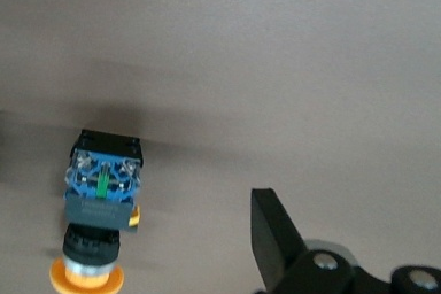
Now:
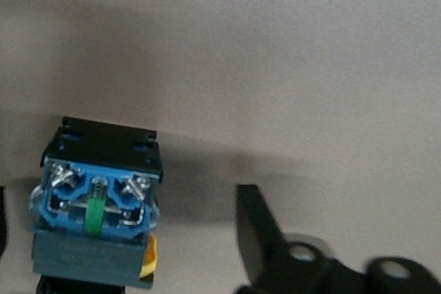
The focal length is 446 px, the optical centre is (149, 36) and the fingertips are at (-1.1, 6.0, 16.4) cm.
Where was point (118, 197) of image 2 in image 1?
[117, 174]
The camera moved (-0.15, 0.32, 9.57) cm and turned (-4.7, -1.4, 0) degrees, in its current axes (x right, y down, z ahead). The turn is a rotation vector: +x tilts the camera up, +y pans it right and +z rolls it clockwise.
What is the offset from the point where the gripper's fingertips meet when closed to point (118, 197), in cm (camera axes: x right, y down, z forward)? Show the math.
Match in image 1: (117, 174)
Lens distortion: small
Corrected for the turn = (117, 174) rotated by (4.7, 1.4, 0) degrees = (129, 135)
Shift in y = 135 - 197 = -62 px
Pixels from centre = 135 - 36 = 99 px
Depth = (focal length * move down - pixels from centre * move ahead) / shift = (446 * 0.32 - 99 * 9.57) / (-62) = (142.72 - 947.43) / (-62) = -804.71 / (-62) = 13.0 cm
Right of the camera = (x - centre x) * depth / focal length = (118 - 149) * 13.0 / 446 = -0.9 cm
Down from the camera = (y - centre y) * depth / focal length = (197 - 36) * 13.0 / 446 = 4.7 cm
Offset = (right, down, depth) - fingertips = (-0.9, 4.7, 13.0) - (-1.1, 6.0, 16.4) = (0.2, -1.3, -3.4) cm
Between the fingers? maybe
